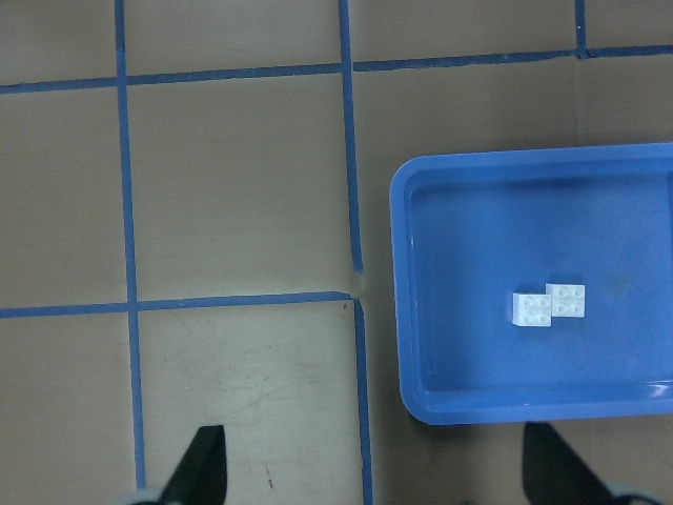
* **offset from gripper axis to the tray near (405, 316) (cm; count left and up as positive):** (-5, -4)
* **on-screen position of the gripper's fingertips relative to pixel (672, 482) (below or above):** above
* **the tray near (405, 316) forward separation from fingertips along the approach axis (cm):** 32
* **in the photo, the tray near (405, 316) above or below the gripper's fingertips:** above
